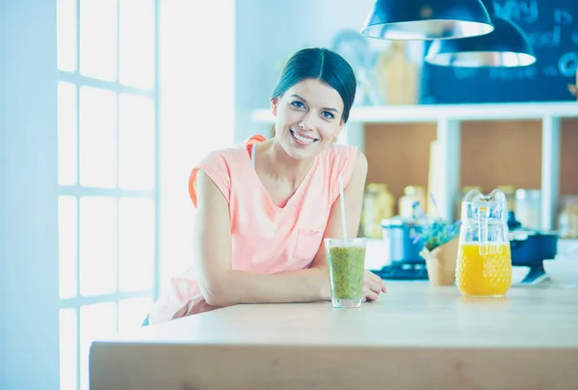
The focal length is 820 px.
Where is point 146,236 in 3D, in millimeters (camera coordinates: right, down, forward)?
(-695, 203, 4016)

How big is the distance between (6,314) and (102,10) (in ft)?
4.82

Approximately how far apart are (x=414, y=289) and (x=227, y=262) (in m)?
0.50

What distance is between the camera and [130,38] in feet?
12.5

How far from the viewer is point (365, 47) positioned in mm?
4559

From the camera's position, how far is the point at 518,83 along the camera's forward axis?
444cm

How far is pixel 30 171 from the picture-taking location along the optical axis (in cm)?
279

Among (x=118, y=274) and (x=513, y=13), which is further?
(x=513, y=13)

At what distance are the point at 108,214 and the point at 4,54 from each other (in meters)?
1.11

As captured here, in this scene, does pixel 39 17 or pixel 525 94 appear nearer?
pixel 39 17

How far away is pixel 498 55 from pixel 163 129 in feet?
5.95

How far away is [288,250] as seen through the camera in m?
2.12

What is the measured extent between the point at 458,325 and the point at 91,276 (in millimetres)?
2418

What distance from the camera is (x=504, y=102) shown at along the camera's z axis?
4.46 meters

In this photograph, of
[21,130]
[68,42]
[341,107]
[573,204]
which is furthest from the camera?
[573,204]

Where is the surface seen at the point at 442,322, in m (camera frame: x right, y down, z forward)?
(0.26, 0.21, 1.38)

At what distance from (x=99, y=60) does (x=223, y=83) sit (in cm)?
97

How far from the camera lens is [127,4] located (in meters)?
3.79

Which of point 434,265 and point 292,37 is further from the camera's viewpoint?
point 292,37

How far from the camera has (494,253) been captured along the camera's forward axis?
73.5 inches

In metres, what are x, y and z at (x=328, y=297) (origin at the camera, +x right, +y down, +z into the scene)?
(0.08, 0.22, 1.76)

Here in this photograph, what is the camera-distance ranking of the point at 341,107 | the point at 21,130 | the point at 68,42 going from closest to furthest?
the point at 341,107
the point at 21,130
the point at 68,42

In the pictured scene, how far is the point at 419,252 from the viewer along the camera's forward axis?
2.36 m
